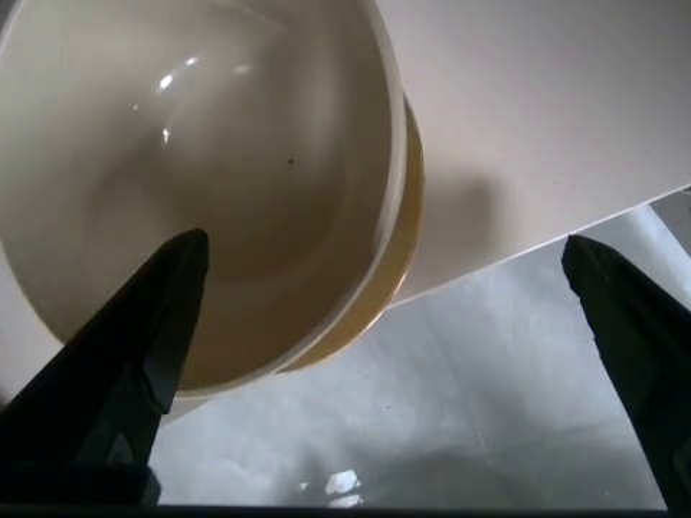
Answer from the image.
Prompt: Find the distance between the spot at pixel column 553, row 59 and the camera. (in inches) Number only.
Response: 7.0

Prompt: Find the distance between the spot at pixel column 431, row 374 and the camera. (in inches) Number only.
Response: 24.6

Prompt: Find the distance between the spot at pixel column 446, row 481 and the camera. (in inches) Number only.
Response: 24.8

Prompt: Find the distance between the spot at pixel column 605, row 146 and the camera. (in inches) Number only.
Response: 6.9

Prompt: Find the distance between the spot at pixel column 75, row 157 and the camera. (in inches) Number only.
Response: 6.7

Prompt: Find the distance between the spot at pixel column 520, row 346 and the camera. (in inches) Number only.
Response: 23.1

